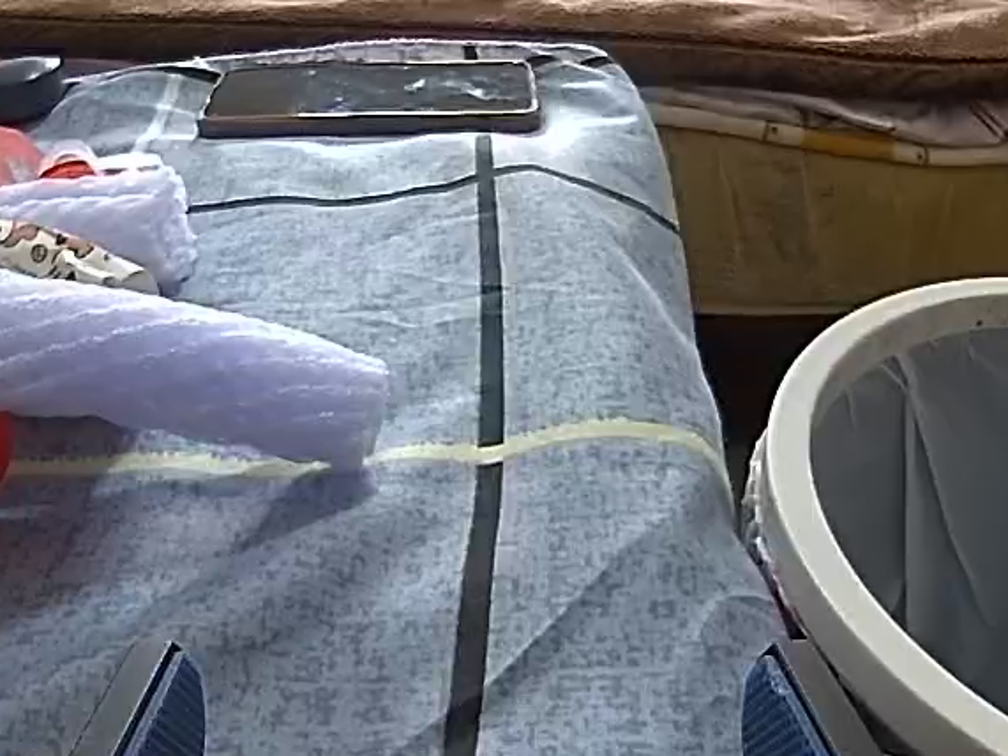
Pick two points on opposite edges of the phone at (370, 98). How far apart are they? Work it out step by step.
Real size ≈ 15.7 cm
Opposite edges: (209, 98), (537, 98)
Apparent size = 537 − 209 = 328 px
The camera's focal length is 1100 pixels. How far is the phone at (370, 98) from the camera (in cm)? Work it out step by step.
Depth = focal length × real size ÷ apparent size = 1100 × 15.7 ÷ 328 = 52.7 cm
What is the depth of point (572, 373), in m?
0.299
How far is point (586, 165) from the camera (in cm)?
42.5
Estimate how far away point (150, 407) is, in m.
0.249
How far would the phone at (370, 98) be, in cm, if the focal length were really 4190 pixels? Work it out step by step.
Depth = focal length × real size ÷ apparent size = 4190 × 15.7 ÷ 328 = 200.6 cm
